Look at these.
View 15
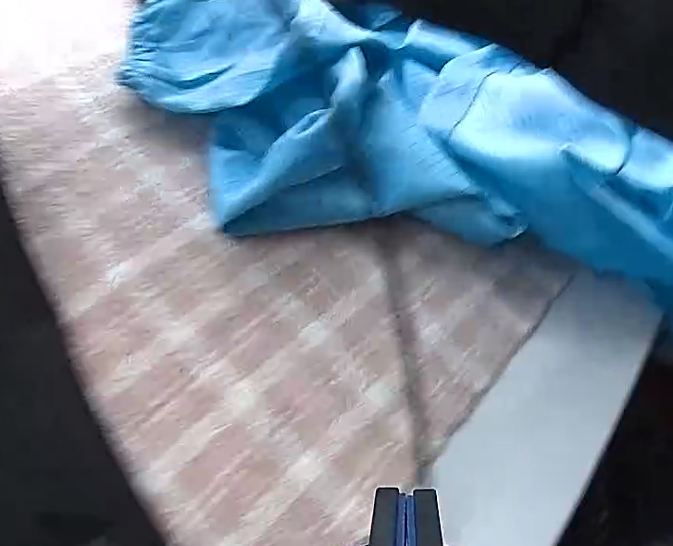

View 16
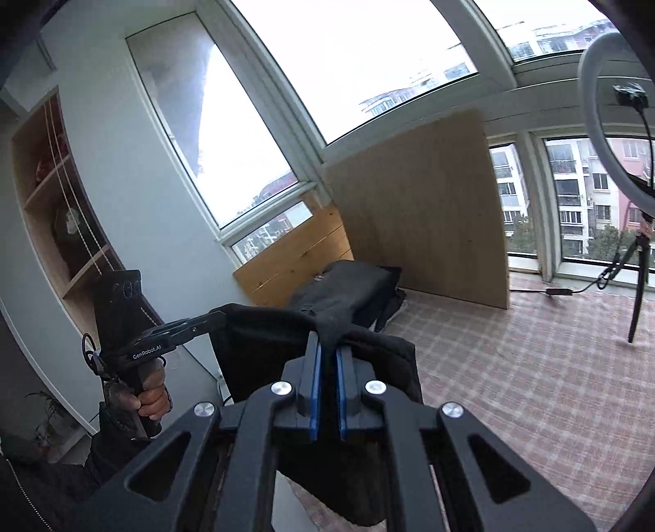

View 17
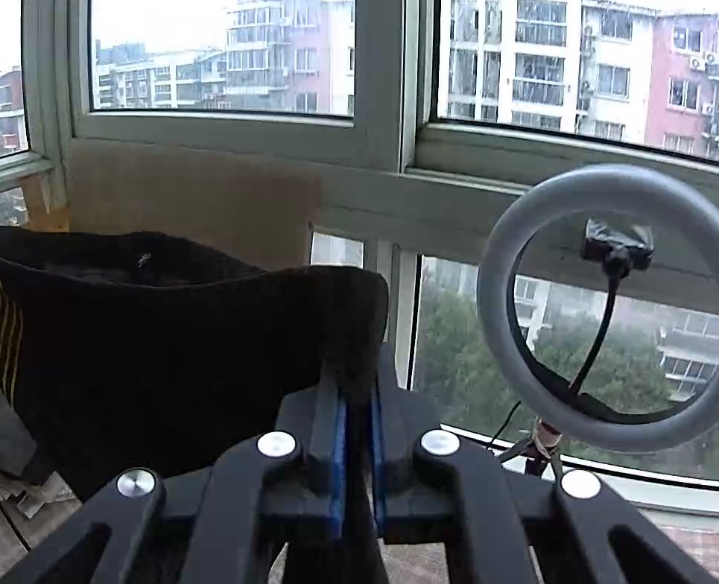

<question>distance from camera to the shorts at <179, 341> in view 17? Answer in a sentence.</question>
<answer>It's roughly 16.5cm from the lens.</answer>
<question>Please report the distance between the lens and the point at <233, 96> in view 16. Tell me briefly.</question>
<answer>75.9cm or so.</answer>
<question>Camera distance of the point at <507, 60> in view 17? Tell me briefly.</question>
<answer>Somewhere near 40.1cm.</answer>
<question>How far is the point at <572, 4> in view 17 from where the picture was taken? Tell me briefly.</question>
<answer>34.2cm, roughly.</answer>
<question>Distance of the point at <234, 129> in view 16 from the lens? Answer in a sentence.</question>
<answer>The point at <234, 129> in view 16 sits about 78.6cm away.</answer>
